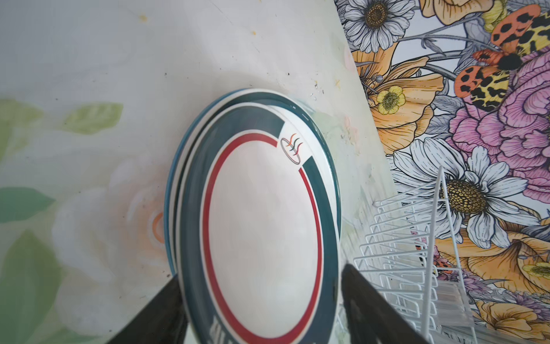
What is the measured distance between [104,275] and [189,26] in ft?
0.593

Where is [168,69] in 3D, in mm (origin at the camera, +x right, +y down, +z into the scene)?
(-82, -74, 146)

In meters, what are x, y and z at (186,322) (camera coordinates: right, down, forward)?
(-0.039, 0.061, 0.085)

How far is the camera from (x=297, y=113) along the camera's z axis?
7.94 inches

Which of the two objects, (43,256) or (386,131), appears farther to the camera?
(386,131)

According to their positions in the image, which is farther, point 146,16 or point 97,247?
point 146,16

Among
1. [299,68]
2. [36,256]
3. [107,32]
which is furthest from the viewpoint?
[299,68]

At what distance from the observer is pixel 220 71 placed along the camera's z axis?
0.179 m

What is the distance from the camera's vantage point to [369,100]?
1.588 feet

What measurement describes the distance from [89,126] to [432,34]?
520mm

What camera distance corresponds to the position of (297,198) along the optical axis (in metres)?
0.202

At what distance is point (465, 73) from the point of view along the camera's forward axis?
37.3 centimetres

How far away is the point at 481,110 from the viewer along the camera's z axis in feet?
1.288

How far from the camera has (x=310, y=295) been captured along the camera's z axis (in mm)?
176

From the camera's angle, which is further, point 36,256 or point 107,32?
point 107,32

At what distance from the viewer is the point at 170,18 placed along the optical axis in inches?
5.92

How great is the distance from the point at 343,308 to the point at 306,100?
28.5 centimetres

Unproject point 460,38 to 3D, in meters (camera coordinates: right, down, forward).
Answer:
(0.328, -0.220, 0.351)

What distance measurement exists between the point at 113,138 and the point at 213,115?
0.062 m

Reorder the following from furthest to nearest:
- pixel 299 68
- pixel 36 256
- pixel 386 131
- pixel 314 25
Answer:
1. pixel 386 131
2. pixel 314 25
3. pixel 299 68
4. pixel 36 256

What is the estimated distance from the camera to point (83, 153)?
0.108 meters

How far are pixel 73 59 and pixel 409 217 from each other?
2.476ft

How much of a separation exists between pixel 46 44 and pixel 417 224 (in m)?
0.785
